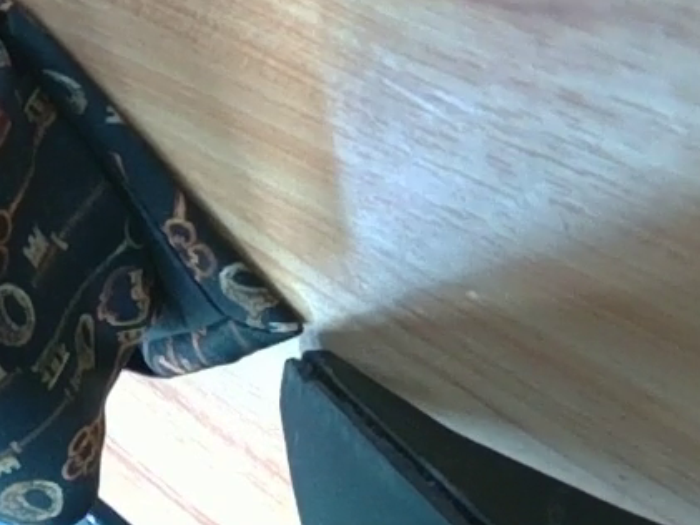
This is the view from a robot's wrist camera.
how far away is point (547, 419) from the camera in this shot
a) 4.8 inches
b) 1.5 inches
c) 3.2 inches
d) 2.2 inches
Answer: a)
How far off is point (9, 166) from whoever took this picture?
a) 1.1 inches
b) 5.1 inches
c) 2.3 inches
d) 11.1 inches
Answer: b)
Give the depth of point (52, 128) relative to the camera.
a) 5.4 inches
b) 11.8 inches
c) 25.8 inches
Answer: a)
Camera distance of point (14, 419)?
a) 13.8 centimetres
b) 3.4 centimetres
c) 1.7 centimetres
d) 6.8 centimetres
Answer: a)
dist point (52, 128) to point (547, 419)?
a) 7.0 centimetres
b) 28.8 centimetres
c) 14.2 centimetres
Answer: a)
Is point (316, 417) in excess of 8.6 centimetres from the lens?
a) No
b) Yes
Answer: b)
